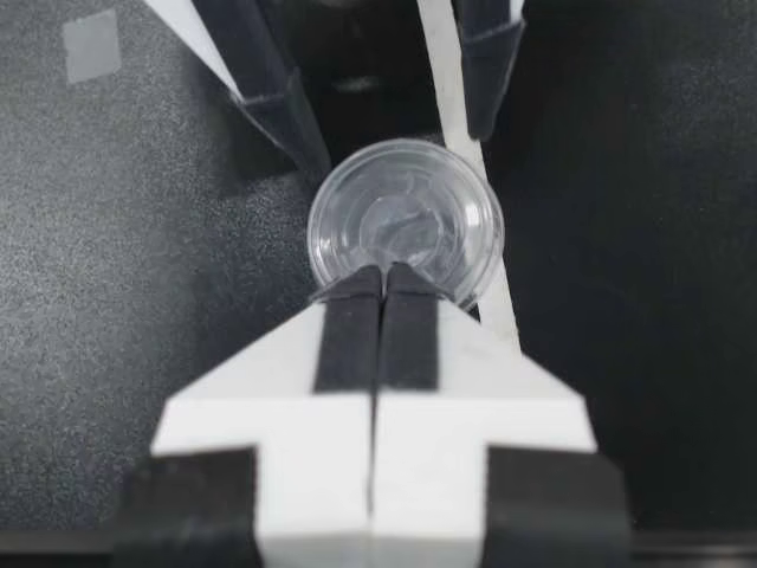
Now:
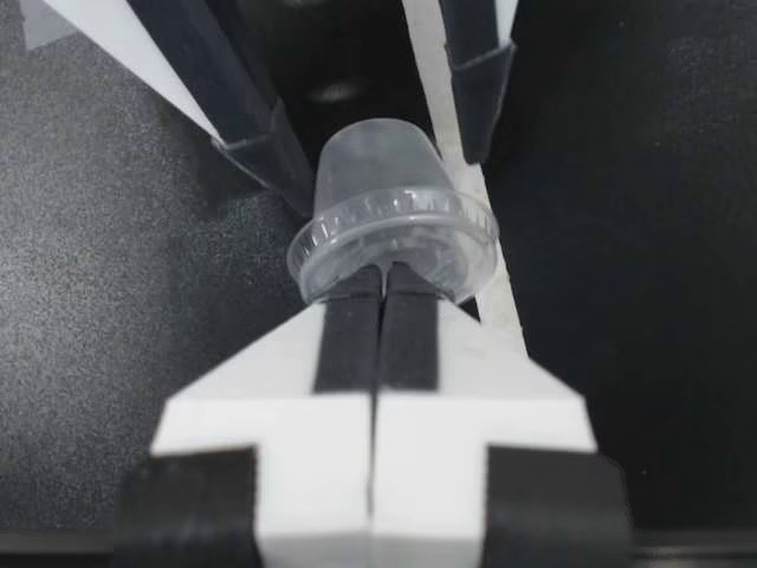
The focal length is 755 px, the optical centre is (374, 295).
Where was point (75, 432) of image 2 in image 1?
[94, 451]
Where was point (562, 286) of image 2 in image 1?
[566, 342]
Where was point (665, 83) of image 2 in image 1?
[669, 160]
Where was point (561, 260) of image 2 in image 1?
[566, 318]
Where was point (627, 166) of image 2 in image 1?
[631, 234]
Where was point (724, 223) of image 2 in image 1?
[717, 293]
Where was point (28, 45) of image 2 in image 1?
[70, 79]
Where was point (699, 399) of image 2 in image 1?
[687, 455]
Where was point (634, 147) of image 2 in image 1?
[638, 217]
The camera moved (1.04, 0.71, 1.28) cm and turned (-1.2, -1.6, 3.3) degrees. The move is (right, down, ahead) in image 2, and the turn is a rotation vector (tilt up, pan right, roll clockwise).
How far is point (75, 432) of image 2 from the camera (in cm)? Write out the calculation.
Match in image 1: (94, 451)
Lens distortion: small
Without the rotation = (94, 451) rotated by (1.2, 1.6, -3.3) degrees = (128, 448)
Disparity in x = 128 − 75 = 53 px
Pixels from centre = 128 − 374 = -246 px
Depth = (focal length × move right − pixels from centre × move ahead) / disparity = (755 × 1.04 − (-246) × 1.28) / 53 = (785.2 − (-314.88)) / 53 = 1100.08 / 53 = 20.8 cm
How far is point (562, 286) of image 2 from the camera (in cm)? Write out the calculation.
Match in image 1: (566, 342)
Lens distortion: small
Without the rotation = (566, 342) rotated by (1.2, 1.6, -3.3) degrees = (590, 315)
Disparity in y = 315 − 286 = 29 px
Pixels from centre = 315 − 295 = 20 px
Depth = (focal length × move down − pixels from centre × move ahead) / disparity = (755 × 0.71 − 20 × 1.28) / 29 = (536.05 − 25.6) / 29 = 510.45 / 29 = 17.6 cm
